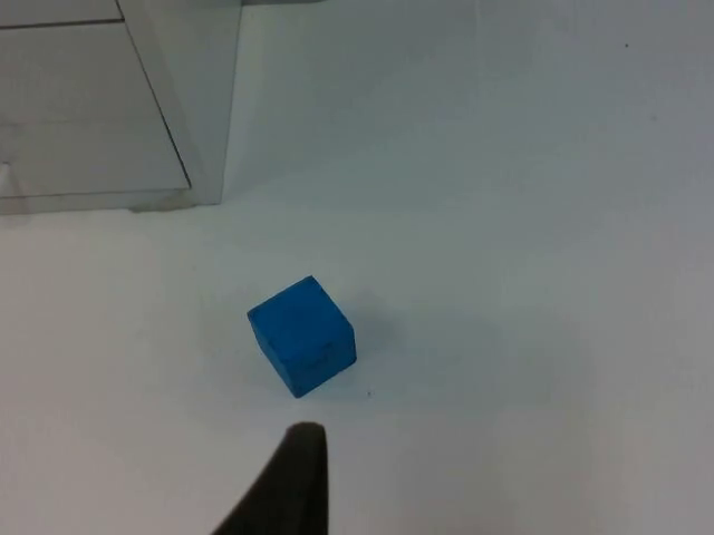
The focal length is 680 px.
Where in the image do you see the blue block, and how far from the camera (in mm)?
(302, 336), 416 mm

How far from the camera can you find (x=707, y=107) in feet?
1.852

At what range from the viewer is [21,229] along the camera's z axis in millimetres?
540

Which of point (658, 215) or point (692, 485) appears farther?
point (658, 215)

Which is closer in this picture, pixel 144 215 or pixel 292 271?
pixel 292 271

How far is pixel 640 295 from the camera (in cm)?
47.3

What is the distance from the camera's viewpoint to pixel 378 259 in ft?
1.651

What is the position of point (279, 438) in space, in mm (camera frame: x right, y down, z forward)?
(-49, 97, 434)

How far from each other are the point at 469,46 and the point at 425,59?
43 mm

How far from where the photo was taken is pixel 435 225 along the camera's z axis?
0.516 meters

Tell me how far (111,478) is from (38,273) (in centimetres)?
17.9

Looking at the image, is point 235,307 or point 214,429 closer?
point 214,429

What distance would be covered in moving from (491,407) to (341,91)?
1.038ft

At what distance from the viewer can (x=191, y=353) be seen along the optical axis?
1.545 feet

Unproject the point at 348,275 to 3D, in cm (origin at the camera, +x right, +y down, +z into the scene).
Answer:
(-0.5, -0.8, 49.7)

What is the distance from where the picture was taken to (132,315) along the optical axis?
491mm

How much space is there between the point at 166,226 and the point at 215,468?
7.95 inches

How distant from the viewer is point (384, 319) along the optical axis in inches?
18.72
